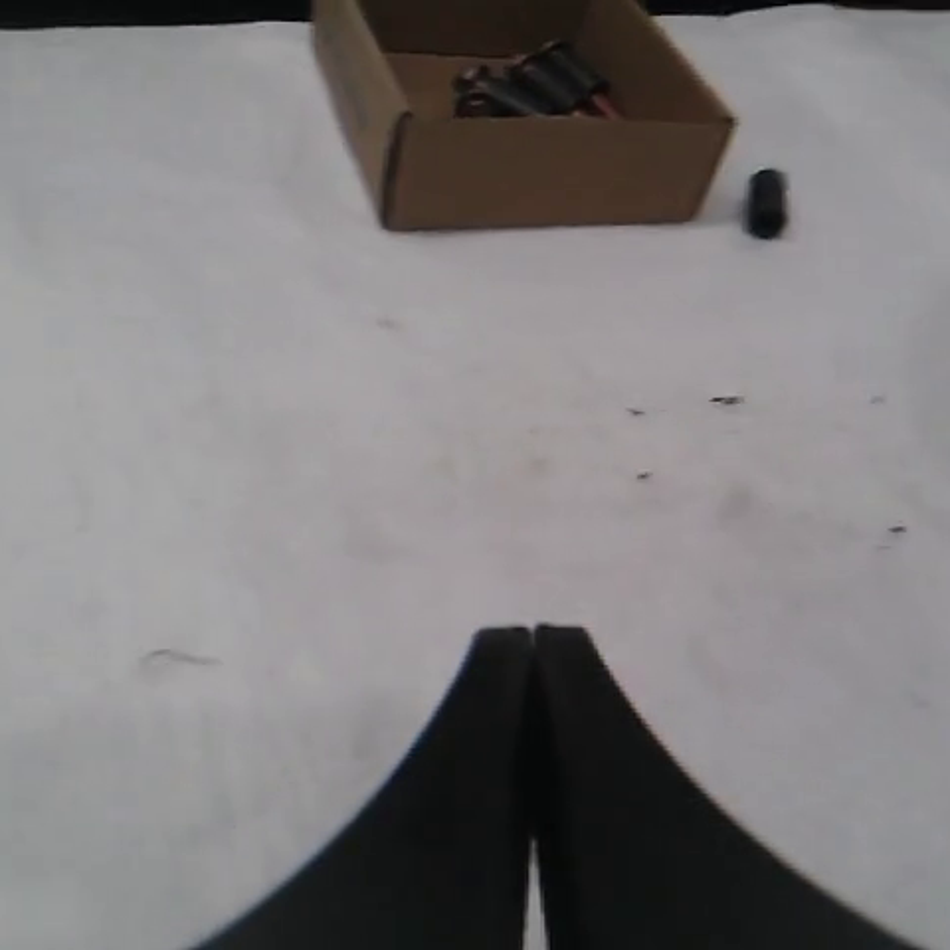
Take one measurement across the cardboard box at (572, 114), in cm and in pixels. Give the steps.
Actual size: about 16.9 cm
Edges: (339, 114), (731, 114)
Apparent size = 731 - 339 = 392 px
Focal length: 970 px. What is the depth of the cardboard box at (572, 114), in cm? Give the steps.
Distance = focal length * actual size / apparent size = 970 * 16.9 / 392 = 41.8 cm
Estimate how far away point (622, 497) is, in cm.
32.4
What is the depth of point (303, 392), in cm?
32.5
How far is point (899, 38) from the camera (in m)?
0.67
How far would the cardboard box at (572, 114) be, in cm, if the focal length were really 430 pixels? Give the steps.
Distance = focal length * actual size / apparent size = 430 * 16.9 / 392 = 18.5 cm
